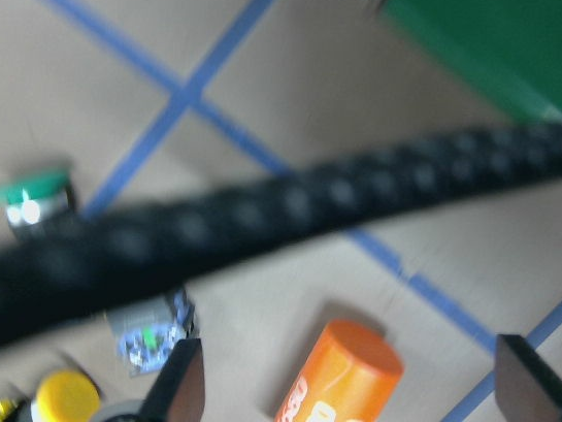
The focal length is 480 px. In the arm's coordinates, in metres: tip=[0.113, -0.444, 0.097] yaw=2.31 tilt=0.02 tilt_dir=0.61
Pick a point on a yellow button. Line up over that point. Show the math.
Yellow button: pixel (68, 396)
Spot straight below the gripper: (332, 254)
Offset right in the picture ≈ -0.147 m
Offset up in the picture ≈ -0.073 m
Picture right, in the arm's axes = (cos(yaw), sin(yaw)) = (cos(2.31), sin(2.31)) = (-0.674, 0.739)
Picture up, in the arm's axes = (-sin(yaw), cos(yaw)) = (-0.739, -0.674)
Move = offset right × picture right + offset up × picture up = -0.147 × (-0.674, 0.739) + (-0.073) × (-0.739, -0.674) = (0.153, -0.059) m
New position = tip + move = (0.113, -0.444) + (0.153, -0.059) = (0.266, -0.503) m
Distance to move = √(0.153² + (-0.059)²) = 0.164 m
Lined up before moving (within 0.02 m)? 0.164 ≥ 0.02, so no
